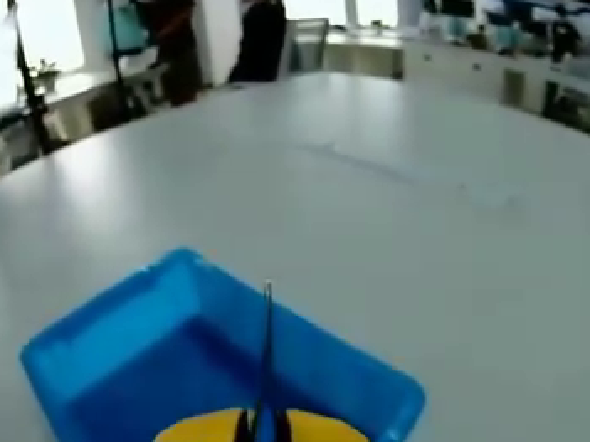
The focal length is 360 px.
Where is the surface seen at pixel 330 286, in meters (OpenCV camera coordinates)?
(0.027, 0.049, 0.265)

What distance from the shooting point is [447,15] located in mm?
4210

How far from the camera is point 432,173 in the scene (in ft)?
1.41

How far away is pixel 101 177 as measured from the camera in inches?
18.81

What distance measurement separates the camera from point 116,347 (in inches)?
7.40

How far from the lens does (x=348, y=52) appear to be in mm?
3048

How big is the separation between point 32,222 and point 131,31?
1638 millimetres

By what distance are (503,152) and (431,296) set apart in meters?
0.39

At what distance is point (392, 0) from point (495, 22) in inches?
72.03

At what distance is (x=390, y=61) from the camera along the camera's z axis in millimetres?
2791

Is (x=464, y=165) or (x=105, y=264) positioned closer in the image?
(x=105, y=264)

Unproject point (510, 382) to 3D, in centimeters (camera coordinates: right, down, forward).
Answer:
(13.8, 9.8, 17.8)

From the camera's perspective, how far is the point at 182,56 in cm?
234.3

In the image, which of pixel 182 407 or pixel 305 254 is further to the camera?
pixel 305 254

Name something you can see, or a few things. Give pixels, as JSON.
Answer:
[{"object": "slim metal tweezers", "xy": [268, 340]}]

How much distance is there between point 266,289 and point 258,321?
0.07 metres

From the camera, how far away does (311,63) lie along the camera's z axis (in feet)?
5.99

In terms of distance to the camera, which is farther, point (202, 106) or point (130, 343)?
point (202, 106)
